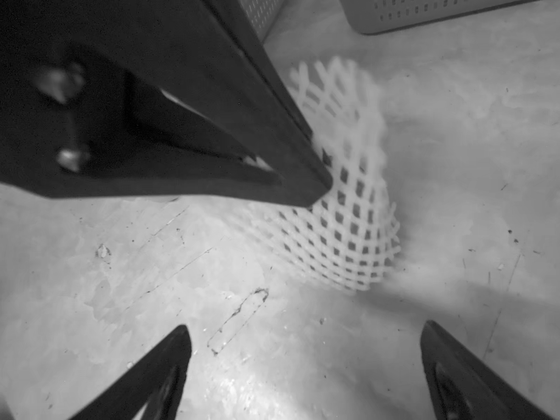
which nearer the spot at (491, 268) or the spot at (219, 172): The spot at (219, 172).
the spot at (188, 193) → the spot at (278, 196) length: 2.8 cm.
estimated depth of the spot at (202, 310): 19.3 cm.
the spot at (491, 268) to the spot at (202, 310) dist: 19.7 cm.
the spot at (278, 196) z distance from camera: 8.0 cm.
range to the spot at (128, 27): 3.9 cm.
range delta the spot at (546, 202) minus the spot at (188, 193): 4.5 cm.
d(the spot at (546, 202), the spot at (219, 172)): 17.8 cm.
